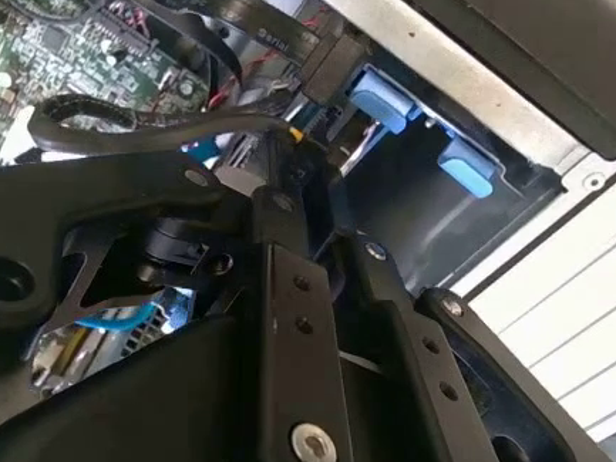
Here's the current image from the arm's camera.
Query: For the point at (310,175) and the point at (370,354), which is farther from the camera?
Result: point at (310,175)
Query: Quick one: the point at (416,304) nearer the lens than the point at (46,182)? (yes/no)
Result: No.
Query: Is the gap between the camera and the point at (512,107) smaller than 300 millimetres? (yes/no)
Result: Yes.
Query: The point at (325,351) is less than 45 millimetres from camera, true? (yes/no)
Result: No.
